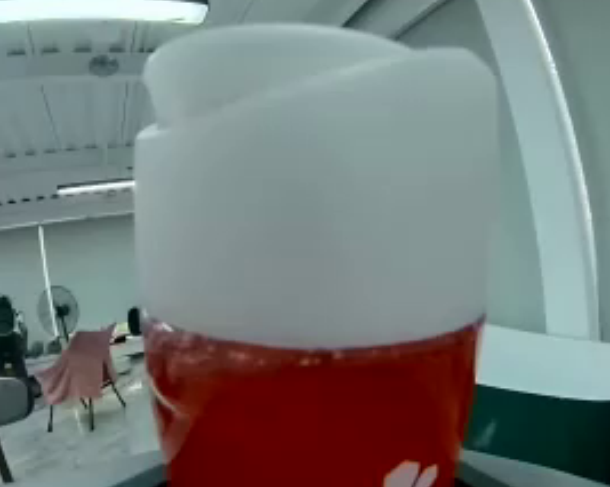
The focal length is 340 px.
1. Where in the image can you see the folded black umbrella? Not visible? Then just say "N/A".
N/A
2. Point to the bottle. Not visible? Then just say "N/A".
(305, 467)
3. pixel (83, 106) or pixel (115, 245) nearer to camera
Pixel (83, 106).
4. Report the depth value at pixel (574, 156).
4.2 ft.
